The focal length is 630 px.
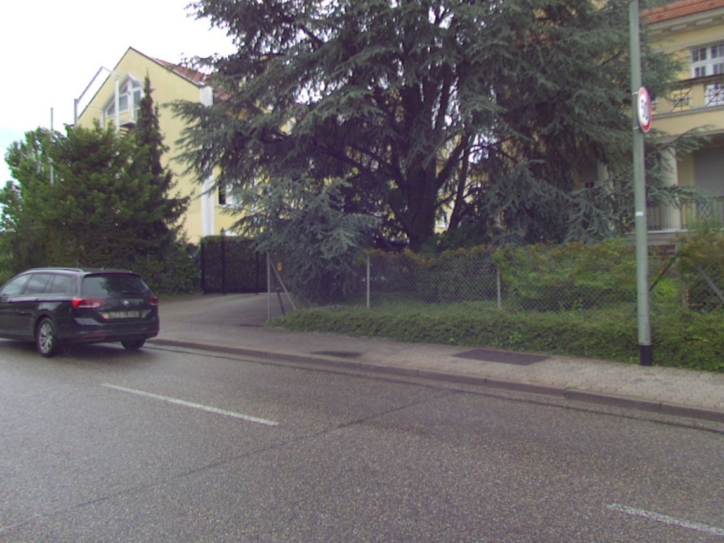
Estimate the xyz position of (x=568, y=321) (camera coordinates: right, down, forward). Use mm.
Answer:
(3061, 713, 9757)

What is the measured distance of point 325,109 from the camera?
11984 millimetres

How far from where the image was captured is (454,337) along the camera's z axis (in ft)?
35.8

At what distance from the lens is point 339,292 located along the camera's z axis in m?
15.8

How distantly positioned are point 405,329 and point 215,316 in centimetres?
678

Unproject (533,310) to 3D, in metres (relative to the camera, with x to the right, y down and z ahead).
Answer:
(3.05, 0.67, 11.66)

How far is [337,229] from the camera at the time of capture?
13083 mm

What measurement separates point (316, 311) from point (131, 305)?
5280 millimetres

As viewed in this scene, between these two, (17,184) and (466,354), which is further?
(17,184)

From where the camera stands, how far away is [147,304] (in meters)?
9.52

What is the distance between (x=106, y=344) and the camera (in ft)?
30.5

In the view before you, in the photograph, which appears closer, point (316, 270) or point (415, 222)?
point (316, 270)

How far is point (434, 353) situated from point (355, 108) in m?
4.70

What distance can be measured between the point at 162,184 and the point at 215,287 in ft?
13.9

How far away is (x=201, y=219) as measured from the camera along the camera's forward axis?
1359 inches

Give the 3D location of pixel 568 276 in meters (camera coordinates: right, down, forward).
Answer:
(3.37, 0.07, 10.66)

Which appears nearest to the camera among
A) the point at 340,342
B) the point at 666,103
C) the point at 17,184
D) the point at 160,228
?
the point at 340,342

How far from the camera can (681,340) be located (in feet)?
28.8

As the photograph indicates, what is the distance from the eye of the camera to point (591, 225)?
14099mm

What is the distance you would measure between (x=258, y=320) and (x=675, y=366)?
920 cm

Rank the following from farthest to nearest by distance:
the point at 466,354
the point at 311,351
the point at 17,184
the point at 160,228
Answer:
the point at 17,184 → the point at 160,228 → the point at 311,351 → the point at 466,354

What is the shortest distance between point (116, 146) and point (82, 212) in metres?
2.47

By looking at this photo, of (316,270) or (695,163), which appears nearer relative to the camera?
(316,270)
